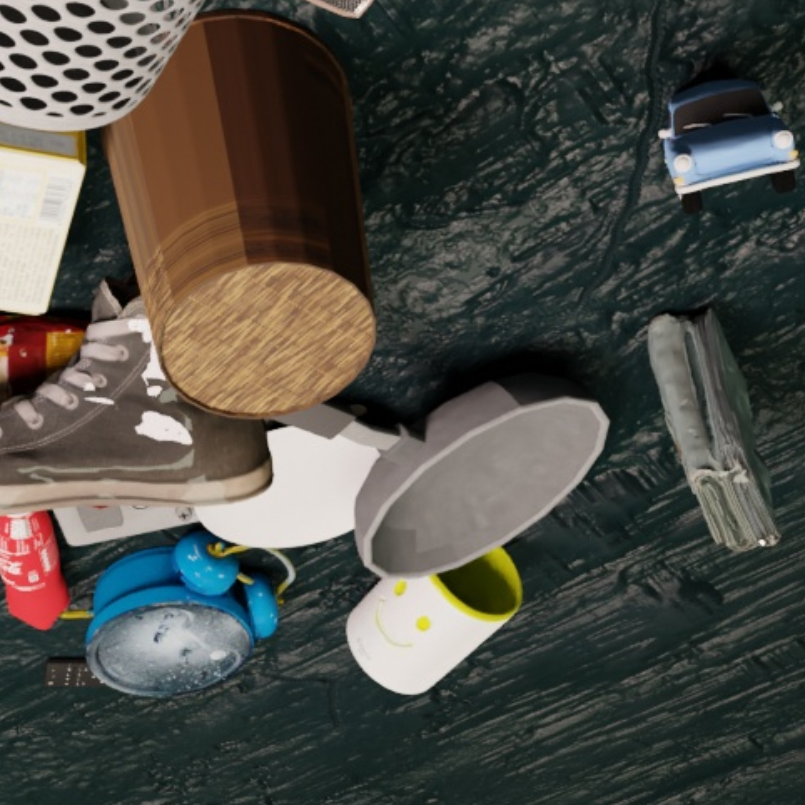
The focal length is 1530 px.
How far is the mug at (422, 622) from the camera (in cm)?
108.8
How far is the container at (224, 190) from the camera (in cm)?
74.6
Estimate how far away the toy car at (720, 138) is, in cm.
76.8
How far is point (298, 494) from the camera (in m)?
0.98
